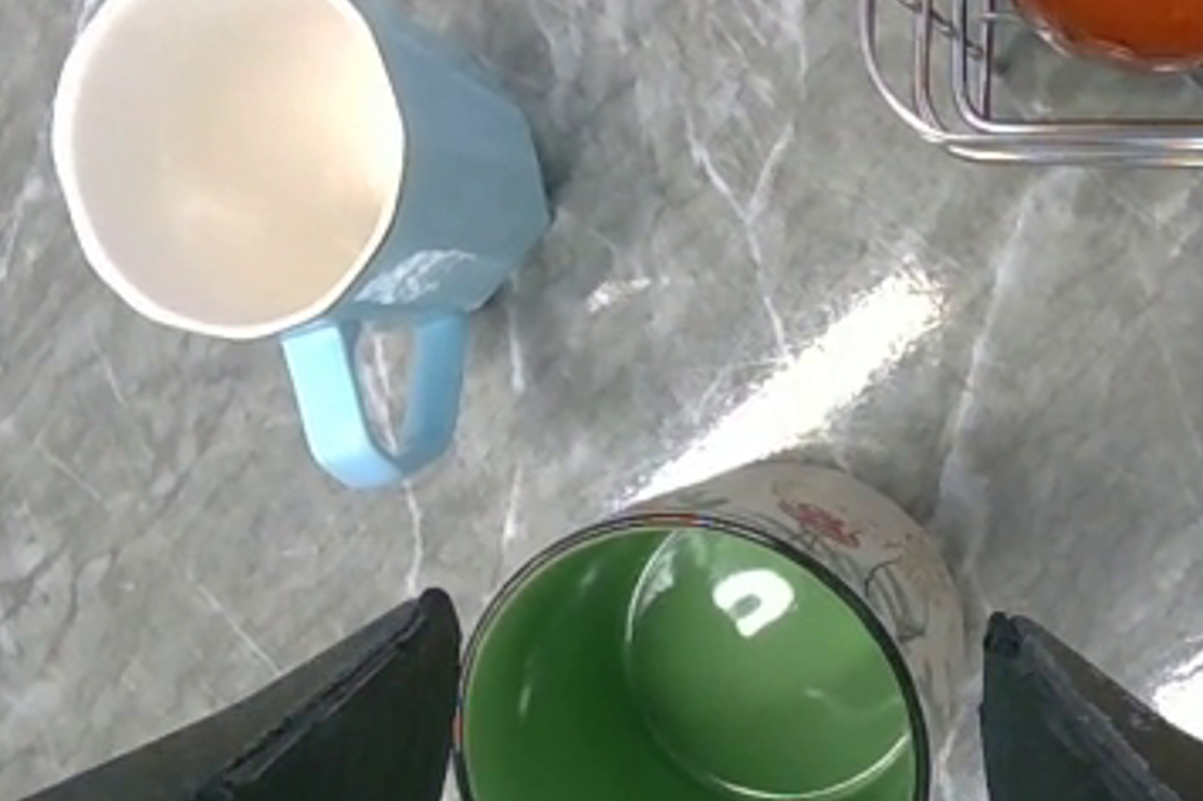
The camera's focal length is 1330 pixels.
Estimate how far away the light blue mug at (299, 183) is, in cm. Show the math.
Physical size ≈ 11.0 cm
Edges: (98, 14), (467, 325)
Apparent size = √((467 - 98)² + (325 - 14)²) = 483 px
Depth = focal length × physical size / apparent size = 1330 × 11.0 / 483 = 30.3 cm
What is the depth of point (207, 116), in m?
0.302
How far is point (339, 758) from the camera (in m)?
0.111
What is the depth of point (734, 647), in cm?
37.2
